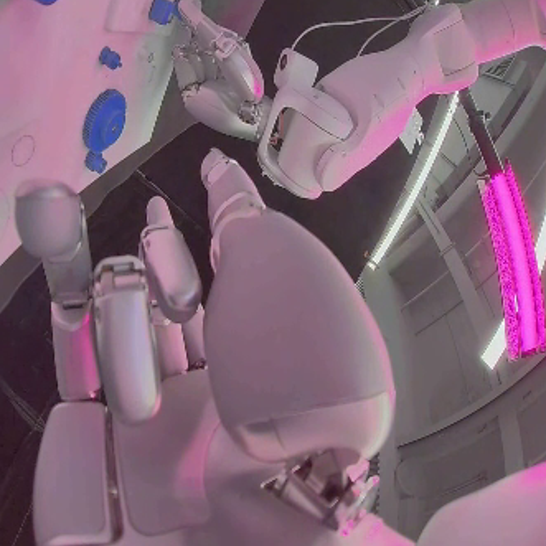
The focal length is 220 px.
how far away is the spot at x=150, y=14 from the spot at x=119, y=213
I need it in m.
About 0.752 m, straight-line.
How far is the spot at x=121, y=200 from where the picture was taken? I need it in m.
It's about 0.726 m away.
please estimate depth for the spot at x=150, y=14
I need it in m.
It's roughly 0.129 m from the lens.
